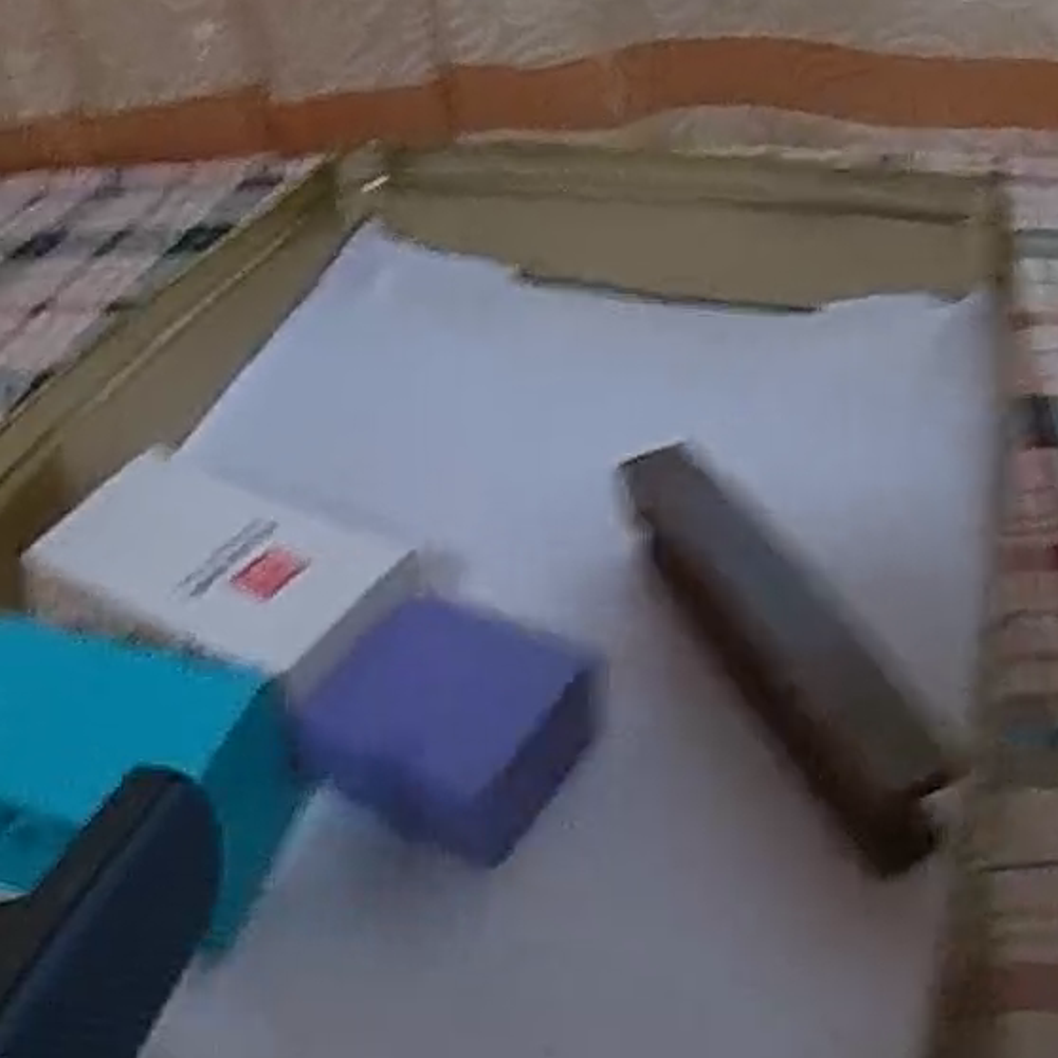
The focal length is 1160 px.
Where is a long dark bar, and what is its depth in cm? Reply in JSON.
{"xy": [787, 649], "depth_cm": 19.1}
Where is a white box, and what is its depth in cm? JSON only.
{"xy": [228, 573], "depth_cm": 20.3}
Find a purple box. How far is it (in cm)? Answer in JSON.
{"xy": [456, 725], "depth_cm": 18.1}
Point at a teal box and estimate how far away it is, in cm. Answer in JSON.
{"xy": [86, 763], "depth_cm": 15.6}
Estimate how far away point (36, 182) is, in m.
0.48
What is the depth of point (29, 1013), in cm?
6.8
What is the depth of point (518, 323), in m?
0.32
